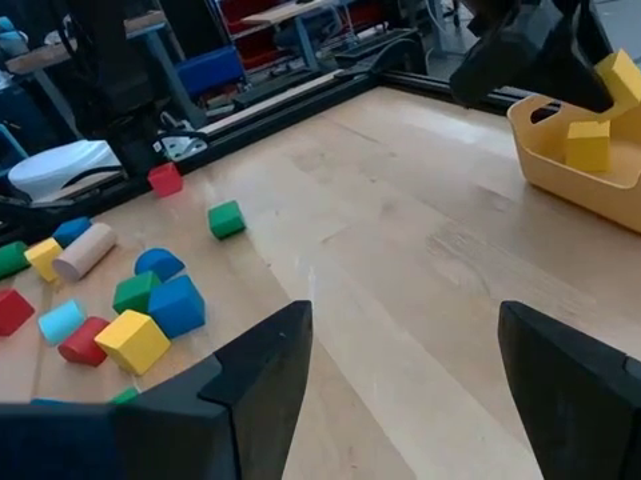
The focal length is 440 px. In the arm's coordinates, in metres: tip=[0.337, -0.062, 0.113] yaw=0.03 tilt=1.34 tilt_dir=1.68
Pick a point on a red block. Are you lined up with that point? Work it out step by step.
Red block: at (2, 312)
Spot straight below the gripper: below the image
Gap right in the image ≈ -0.370 m
Gap up in the image ≈ 0.196 m
Image right, in the arm's axes = (cos(yaw), sin(yaw)) = (cos(0.03), sin(0.03)) = (1.000, 0.030)
Image up, in the arm's axes = (-sin(yaw), cos(yaw)) = (-0.030, 1.000)
Move = gap right × image right + gap up × image up = -0.370 × (1.000, 0.030) + 0.196 × (-0.030, 1.000) = (-0.376, 0.185) m
Goal = tip + move = (0.337, -0.062) + (-0.376, 0.185) = (-0.039, 0.123) m
Distance to move = √((-0.376)² + 0.185²) = 0.419 m
Lined up (within 0.02 m)? 0.419 ≥ 0.02, so no
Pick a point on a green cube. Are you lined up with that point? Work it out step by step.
Green cube: at (226, 224)
Spot straight below the gripper: below the image
Gap right in the image ≈ -0.178 m
Gap up in the image ≈ 0.267 m
Image right, in the arm's axes = (cos(yaw), sin(yaw)) = (cos(0.03), sin(0.03)) = (1.000, 0.030)
Image up, in the arm's axes = (-sin(yaw), cos(yaw)) = (-0.030, 1.000)
Move = gap right × image right + gap up × image up = -0.178 × (1.000, 0.030) + 0.267 × (-0.030, 1.000) = (-0.186, 0.262) m
Goal = tip + move = (0.337, -0.062) + (-0.186, 0.262) = (0.151, 0.200) m
Distance to move = √((-0.186)² + 0.262²) = 0.321 m
Lined up (within 0.02 m)? 0.321 ≥ 0.02, so no
